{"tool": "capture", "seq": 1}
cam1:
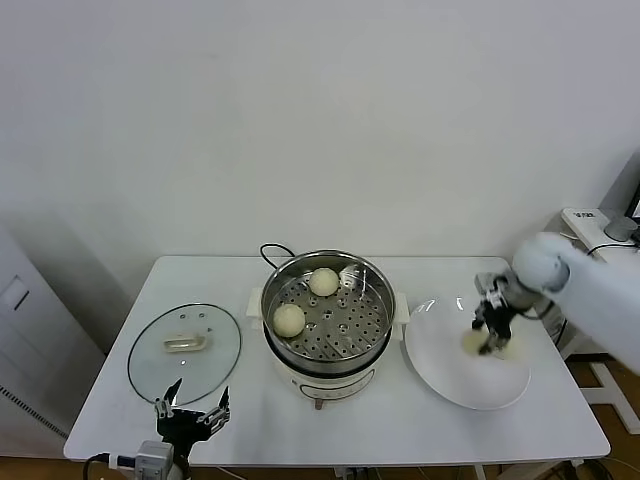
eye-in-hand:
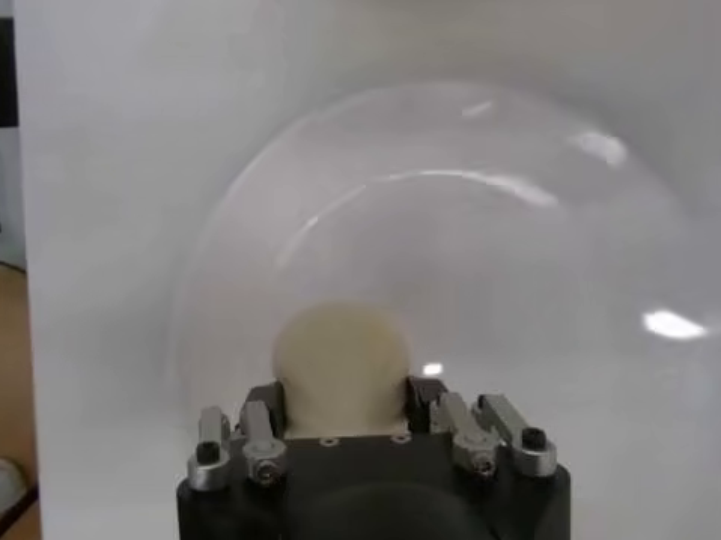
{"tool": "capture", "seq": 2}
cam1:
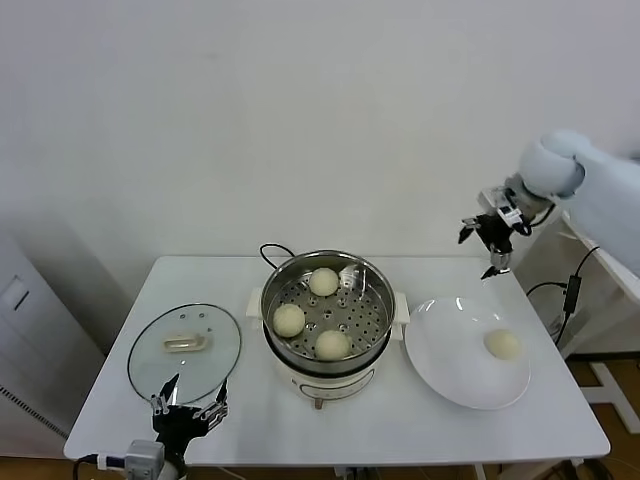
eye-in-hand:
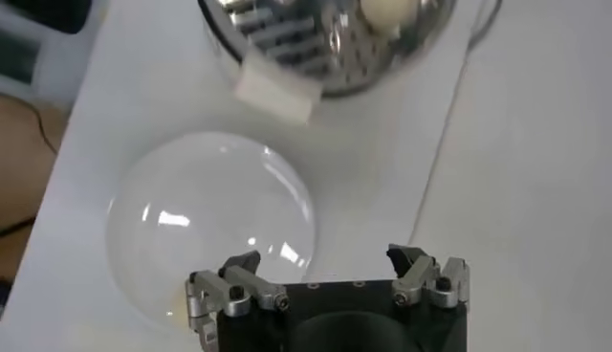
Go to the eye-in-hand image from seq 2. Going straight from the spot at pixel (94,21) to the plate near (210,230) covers 76.7 cm.
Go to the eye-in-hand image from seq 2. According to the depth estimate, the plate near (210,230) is 50.2 cm from the camera.
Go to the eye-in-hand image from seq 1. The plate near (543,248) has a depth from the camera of 30.6 cm.
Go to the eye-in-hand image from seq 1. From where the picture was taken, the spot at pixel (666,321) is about 31.4 cm away.
